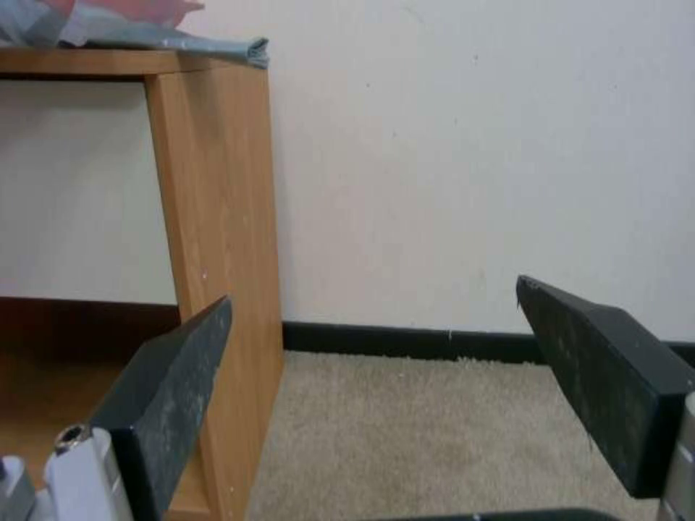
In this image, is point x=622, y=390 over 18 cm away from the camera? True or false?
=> false
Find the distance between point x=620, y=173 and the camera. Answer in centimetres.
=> about 64.3 cm
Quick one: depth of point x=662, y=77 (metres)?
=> about 0.590 m
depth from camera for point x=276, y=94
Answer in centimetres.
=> about 61.4 cm
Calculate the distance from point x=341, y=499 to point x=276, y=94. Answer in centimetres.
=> about 50.3 cm
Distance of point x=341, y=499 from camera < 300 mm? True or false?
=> false
